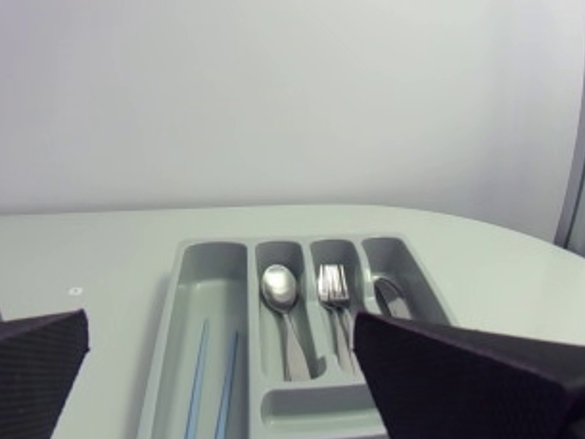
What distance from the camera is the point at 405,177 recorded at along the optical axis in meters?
0.817

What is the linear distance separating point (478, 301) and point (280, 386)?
12.12 inches

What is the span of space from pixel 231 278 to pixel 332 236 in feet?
0.450

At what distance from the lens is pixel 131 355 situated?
415 millimetres

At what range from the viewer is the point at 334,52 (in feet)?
2.286

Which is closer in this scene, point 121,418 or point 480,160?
point 121,418

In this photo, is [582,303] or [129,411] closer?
[129,411]

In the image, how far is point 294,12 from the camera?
658 mm

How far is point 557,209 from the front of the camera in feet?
2.986

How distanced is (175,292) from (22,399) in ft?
1.239

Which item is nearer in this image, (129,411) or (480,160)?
(129,411)

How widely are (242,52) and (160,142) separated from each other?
0.210m

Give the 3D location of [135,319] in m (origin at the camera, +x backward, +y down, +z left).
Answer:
(-0.471, 0.117, 0.179)

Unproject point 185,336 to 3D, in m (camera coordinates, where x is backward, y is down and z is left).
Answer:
(-0.441, 0.125, 0.111)

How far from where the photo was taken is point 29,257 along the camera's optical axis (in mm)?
580

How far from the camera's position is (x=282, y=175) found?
77.9 centimetres

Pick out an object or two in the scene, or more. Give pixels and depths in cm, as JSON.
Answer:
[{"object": "silver fork", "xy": [330, 282], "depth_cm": 51.6}, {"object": "silver spoon", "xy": [280, 288], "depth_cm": 49.8}]

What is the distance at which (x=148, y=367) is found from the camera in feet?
1.315
